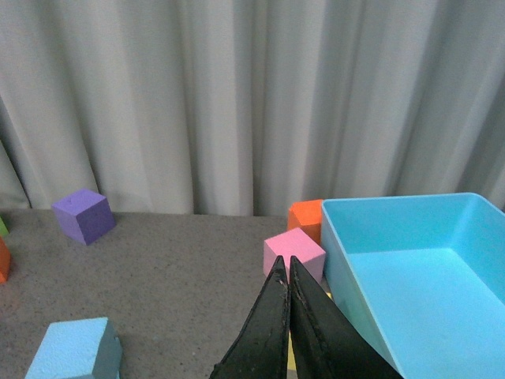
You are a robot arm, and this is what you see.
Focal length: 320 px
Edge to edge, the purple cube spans 8.6 cm.
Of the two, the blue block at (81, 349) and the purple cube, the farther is the purple cube.
